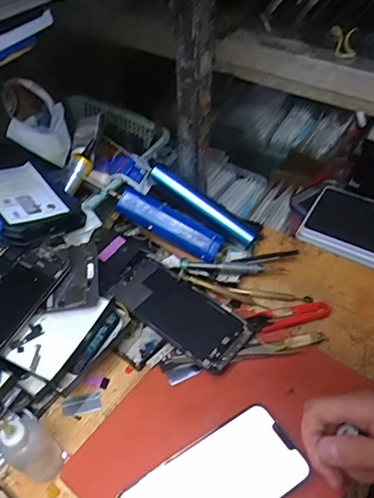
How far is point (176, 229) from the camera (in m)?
0.532
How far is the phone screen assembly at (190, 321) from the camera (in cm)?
50.2
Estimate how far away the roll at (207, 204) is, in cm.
56.9
